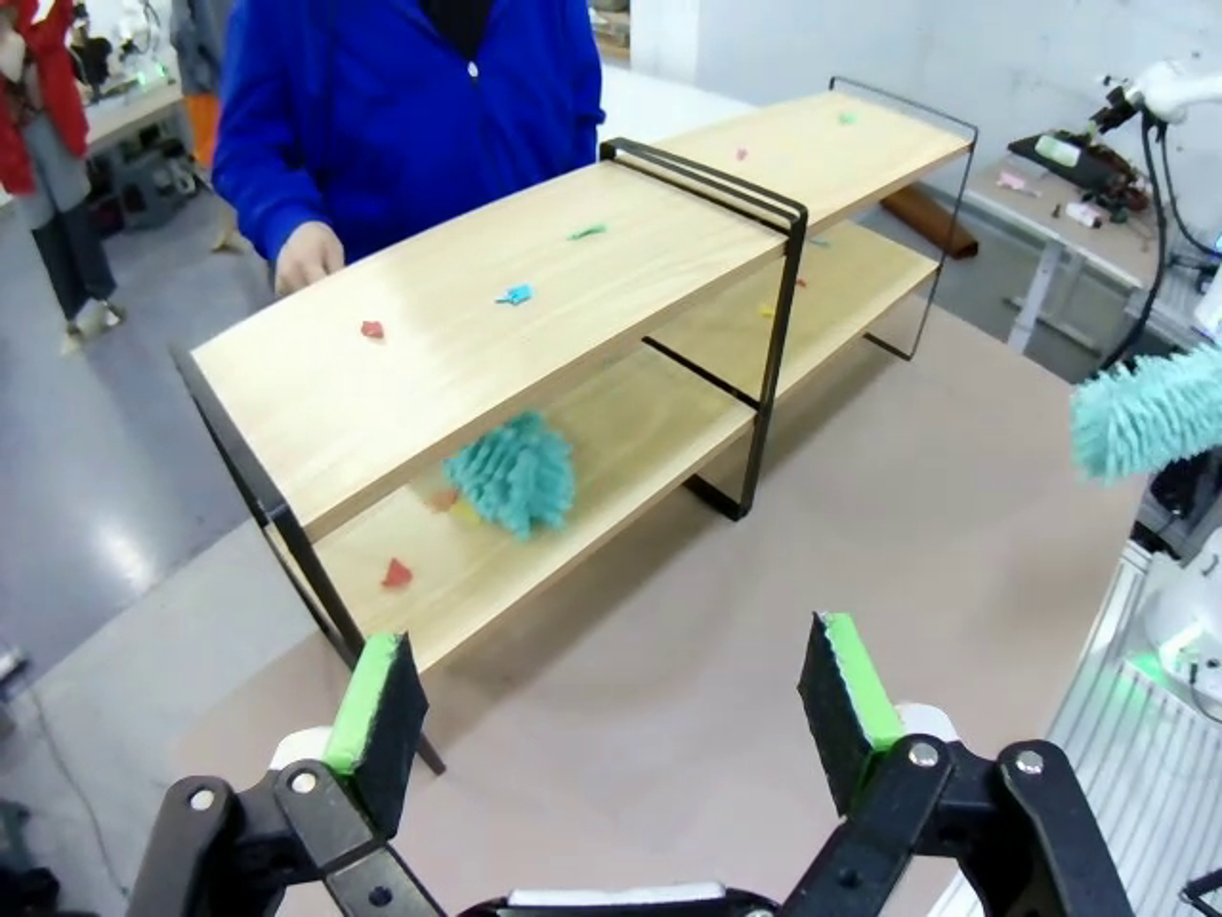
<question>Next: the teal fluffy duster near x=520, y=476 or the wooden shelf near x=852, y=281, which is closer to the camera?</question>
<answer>The teal fluffy duster.</answer>
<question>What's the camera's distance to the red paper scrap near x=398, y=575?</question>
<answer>19.8 inches.</answer>
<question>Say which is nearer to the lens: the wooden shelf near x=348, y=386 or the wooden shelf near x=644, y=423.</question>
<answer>The wooden shelf near x=348, y=386.</answer>
